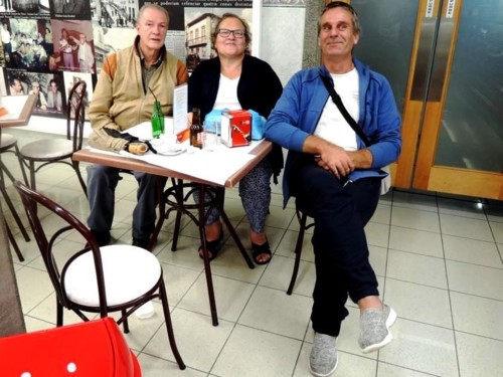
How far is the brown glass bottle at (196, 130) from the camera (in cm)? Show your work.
Edge pixels: (196, 108), (196, 147)
Physical size ≈ 17.9 cm
Apparent size = 147 - 108 = 39 px
Focal length ≈ 350 px
Depth = focal length · physical size / apparent size = 350 · 17.9 / 39 = 160.6 cm
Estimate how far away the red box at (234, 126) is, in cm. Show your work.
Edge pixels: (236, 110), (236, 147)
Physical size ≈ 17.7 cm
Apparent size = 147 - 110 = 37 px
Depth = focal length · physical size / apparent size = 350 · 17.7 / 37 = 167.4 cm
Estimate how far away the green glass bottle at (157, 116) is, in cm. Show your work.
Edge pixels: (157, 100), (157, 138)
Physical size ≈ 19.5 cm
Apparent size = 138 - 100 = 38 px
Depth = focal length · physical size / apparent size = 350 · 19.5 / 38 = 179.6 cm
